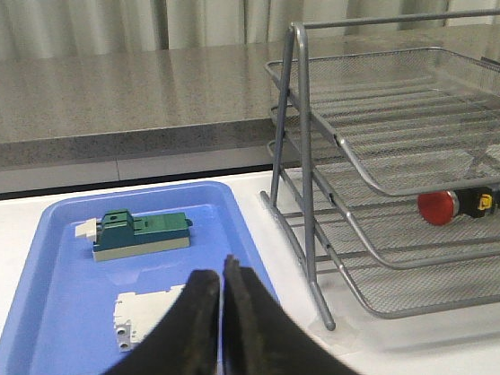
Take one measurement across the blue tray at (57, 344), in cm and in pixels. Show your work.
Physical span ≈ 29.1 cm
Edge pixels: (5, 323), (241, 214)
Apparent span = √((241 − 5)² + (323 − 214)²) = 260 px
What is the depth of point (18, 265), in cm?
55.4
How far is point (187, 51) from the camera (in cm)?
117.6
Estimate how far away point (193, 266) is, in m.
0.528
